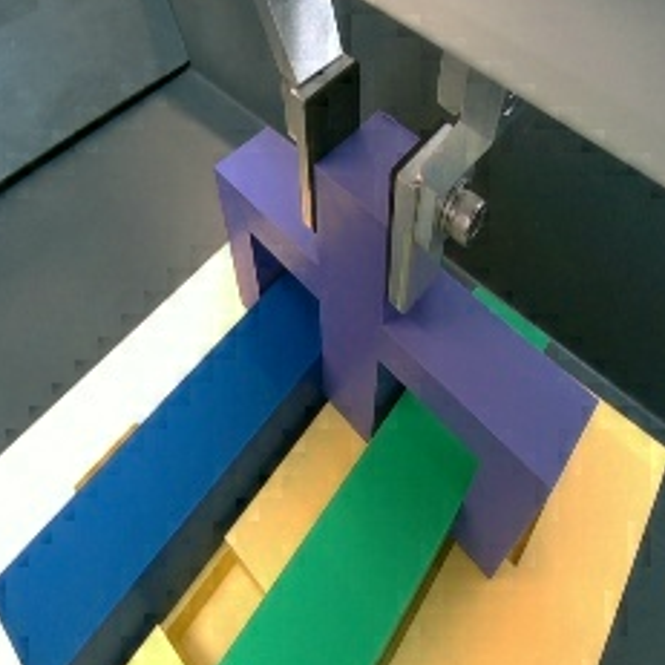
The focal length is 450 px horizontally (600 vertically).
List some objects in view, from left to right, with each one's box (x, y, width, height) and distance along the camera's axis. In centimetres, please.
1. yellow wooden board: [227, 406, 139, 184], 18.6 cm
2. green block: [472, 285, 78, 66], 19.4 cm

